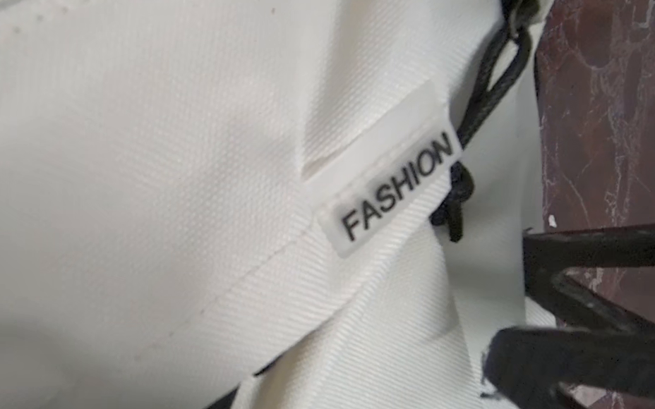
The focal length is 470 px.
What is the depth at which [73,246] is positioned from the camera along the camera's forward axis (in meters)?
0.075

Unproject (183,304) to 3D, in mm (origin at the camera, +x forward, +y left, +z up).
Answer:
(91, 29, -19)

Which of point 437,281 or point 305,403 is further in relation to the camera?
point 437,281

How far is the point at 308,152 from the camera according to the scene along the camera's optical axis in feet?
0.352

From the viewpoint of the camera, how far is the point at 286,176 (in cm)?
10.4

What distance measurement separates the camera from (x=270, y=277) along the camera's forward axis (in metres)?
0.102

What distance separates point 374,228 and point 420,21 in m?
0.048

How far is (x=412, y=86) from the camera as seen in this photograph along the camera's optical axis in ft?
0.413

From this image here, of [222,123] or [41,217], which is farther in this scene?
[222,123]

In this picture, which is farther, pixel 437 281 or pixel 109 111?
pixel 437 281

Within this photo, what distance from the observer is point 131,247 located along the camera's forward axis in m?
0.082

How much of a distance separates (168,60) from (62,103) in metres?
0.021

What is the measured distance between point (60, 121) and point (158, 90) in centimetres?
1.9

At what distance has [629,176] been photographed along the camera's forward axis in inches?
13.25

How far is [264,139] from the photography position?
99 mm

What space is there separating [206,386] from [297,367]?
0.083ft

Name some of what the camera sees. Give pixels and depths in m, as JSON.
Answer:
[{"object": "FASHION label", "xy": [394, 180], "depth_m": 0.122}]

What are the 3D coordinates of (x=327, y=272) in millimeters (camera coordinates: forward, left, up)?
(111, 1, -15)
